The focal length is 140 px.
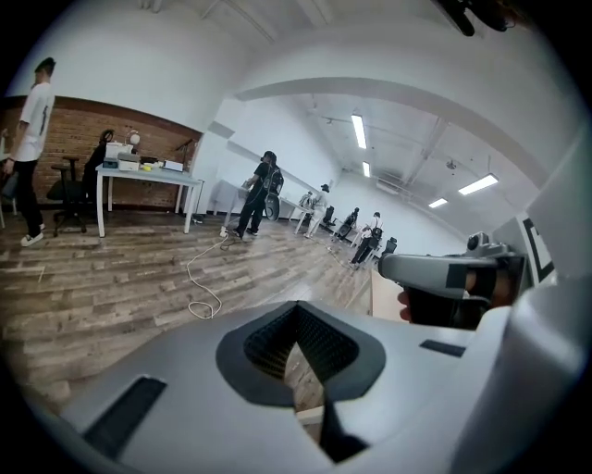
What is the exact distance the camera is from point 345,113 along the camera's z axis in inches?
106.46

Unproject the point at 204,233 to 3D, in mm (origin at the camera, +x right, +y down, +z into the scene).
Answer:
(-1464, 33, 2005)

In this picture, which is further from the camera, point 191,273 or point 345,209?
point 345,209

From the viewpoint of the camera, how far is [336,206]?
256.27 inches

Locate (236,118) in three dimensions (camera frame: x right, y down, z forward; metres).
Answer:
(-1.006, -1.915, 1.862)

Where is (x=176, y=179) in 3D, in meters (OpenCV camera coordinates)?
(-1.440, -0.635, 1.308)

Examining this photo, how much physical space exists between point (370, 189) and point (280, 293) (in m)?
6.167

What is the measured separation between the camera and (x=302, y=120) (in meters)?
3.297

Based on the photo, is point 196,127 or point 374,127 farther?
point 374,127

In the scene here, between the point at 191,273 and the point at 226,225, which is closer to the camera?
the point at 191,273

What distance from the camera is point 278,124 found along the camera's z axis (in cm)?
284.9

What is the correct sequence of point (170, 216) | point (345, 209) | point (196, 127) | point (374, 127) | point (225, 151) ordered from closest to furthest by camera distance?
1. point (196, 127)
2. point (170, 216)
3. point (225, 151)
4. point (374, 127)
5. point (345, 209)

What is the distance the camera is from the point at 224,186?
101.51 inches

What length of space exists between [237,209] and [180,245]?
2099 millimetres

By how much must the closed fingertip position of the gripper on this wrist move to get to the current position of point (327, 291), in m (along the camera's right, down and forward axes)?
(0.497, 0.880, 1.937)

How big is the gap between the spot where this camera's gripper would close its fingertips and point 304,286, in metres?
1.973

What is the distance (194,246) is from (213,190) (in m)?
1.493

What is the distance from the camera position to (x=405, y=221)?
519.6 centimetres

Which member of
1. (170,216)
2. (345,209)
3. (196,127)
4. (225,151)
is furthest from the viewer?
(345,209)

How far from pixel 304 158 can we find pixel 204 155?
314.7cm

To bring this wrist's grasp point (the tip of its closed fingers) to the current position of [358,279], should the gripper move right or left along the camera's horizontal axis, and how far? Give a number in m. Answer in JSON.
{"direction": "right", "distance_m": 1.477}

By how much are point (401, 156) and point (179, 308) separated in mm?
5766

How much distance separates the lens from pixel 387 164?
14.167 ft

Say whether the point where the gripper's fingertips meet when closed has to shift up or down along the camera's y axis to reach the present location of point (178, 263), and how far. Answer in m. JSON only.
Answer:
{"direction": "down", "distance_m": 0.285}

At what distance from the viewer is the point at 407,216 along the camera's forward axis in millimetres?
5148

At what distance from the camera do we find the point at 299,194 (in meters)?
4.950

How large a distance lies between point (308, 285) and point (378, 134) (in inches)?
164.08
